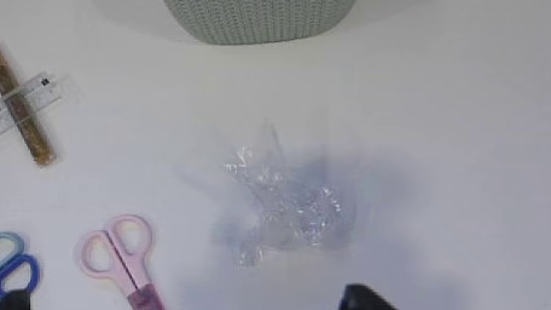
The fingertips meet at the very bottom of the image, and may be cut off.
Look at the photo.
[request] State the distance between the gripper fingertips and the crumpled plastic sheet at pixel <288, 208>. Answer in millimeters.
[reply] 284 millimetres
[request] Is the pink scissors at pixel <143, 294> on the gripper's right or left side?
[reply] left
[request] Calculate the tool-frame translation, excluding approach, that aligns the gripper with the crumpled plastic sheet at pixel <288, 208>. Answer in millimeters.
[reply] 75 millimetres right, then 109 millimetres down
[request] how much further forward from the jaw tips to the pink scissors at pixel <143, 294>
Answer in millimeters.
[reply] 224 millimetres
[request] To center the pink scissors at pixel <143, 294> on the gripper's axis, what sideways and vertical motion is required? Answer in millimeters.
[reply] 22 millimetres left, then 157 millimetres down
